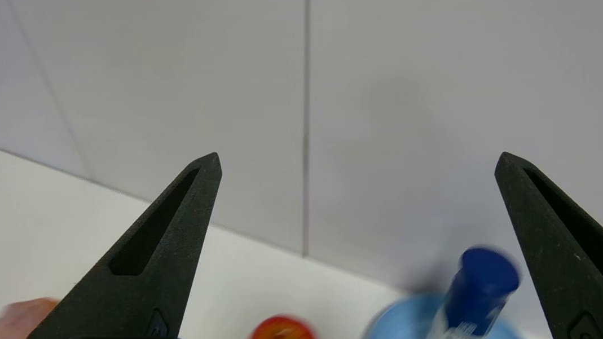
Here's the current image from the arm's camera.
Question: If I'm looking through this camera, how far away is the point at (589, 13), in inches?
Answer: 9.6 in

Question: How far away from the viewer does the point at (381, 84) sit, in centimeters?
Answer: 33.7 cm

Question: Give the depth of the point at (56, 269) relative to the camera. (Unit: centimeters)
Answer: 53.2 cm

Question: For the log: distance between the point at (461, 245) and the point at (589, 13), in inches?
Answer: 10.1 in

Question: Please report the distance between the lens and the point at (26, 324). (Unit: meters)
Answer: 0.408 m

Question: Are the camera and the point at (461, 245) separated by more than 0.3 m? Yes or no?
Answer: yes

